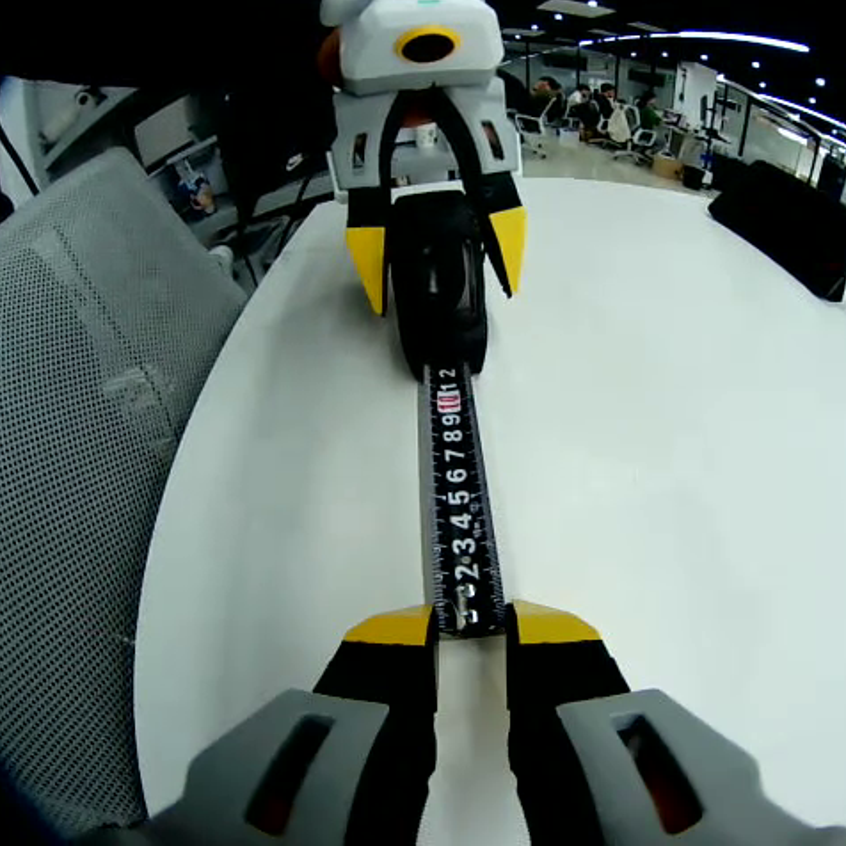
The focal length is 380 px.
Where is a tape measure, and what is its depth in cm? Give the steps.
Pixel: (459, 525)
Edge pixels: (429, 504), (487, 497)
Apparent size = sqrt((487 - 429)^2 + (504 - 497)^2) = 58 px
True size: about 2.2 cm
Distance = focal length * true size / apparent size = 380 * 2.2 / 58 = 14.4 cm
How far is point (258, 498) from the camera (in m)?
0.157
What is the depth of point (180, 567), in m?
0.133
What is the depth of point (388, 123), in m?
0.144
